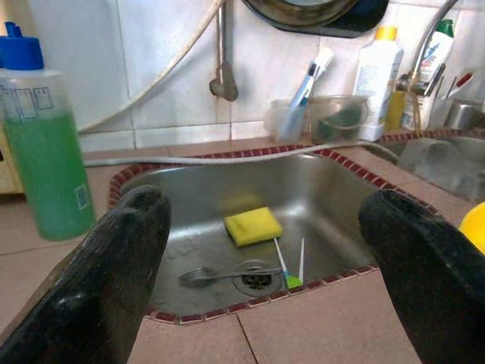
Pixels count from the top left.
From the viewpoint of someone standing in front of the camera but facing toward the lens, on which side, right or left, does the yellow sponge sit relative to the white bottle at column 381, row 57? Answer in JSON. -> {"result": "right"}
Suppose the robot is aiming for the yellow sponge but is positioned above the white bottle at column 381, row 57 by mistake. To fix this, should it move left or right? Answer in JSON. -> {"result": "left"}
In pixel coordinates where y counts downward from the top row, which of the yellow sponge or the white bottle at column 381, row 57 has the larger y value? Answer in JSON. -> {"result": "the yellow sponge"}
